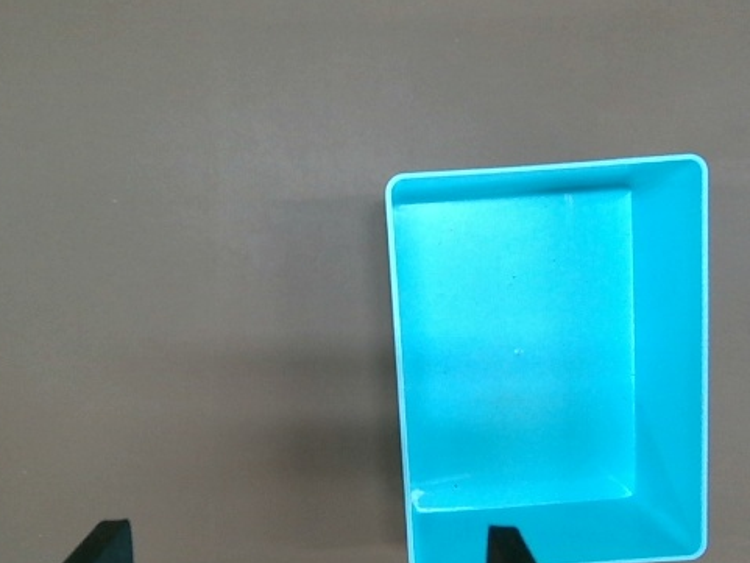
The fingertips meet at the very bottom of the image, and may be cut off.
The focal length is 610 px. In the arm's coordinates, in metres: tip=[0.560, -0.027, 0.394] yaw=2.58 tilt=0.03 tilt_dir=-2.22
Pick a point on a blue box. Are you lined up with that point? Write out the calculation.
Blue box: at (549, 283)
Spot straight below the gripper: (338, 348)
Offset right in the picture ≈ 0.193 m
Offset up in the picture ≈ 0.057 m
Picture right, in the arm's axes = (cos(yaw), sin(yaw)) = (cos(2.58), sin(2.58)) = (-0.846, 0.533)
Picture up, in the arm's axes = (-sin(yaw), cos(yaw)) = (-0.533, -0.846)
Move = offset right × picture right + offset up × picture up = 0.193 × (-0.846, 0.533) + 0.057 × (-0.533, -0.846) = (-0.194, 0.055) m
Target = tip + move = (0.560, -0.027) + (-0.194, 0.055) = (0.366, 0.028) m
Length of the move = √((-0.194)² + 0.055²) = 0.202 m
Lined up (within 0.02 m)? 0.202 ≥ 0.02, so no
